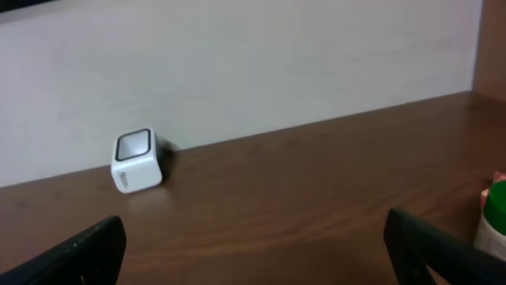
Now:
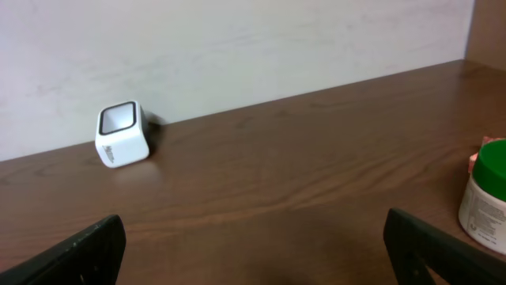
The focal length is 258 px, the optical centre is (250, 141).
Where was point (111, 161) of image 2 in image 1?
[125, 186]
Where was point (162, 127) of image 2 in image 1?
[174, 153]
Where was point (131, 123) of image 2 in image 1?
[146, 150]
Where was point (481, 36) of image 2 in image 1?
[486, 70]
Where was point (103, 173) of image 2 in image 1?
[116, 199]
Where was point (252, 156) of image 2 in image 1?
[262, 185]
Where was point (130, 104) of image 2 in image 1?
[146, 131]
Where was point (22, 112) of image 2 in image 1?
[43, 137]
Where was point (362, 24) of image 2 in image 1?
[369, 58]
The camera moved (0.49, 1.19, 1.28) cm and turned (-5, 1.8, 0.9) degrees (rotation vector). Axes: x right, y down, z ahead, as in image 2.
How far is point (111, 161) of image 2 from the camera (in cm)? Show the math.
Same point in image 1: (125, 186)
Lens distortion: small
Corrected for the turn = (125, 186) rotated by (5, -1.8, -0.9) degrees = (117, 166)
Shift in x = 117 - 111 = 6 px, too small to triangulate
Depth ≈ 48.2 cm
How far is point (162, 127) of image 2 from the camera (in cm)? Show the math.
Same point in image 1: (174, 153)
Lens distortion: small
Corrected for the turn = (174, 153) rotated by (5, -1.8, -0.9) degrees = (165, 132)
Shift in y = 132 - 127 = 5 px, too small to triangulate
Depth ≈ 61.9 cm
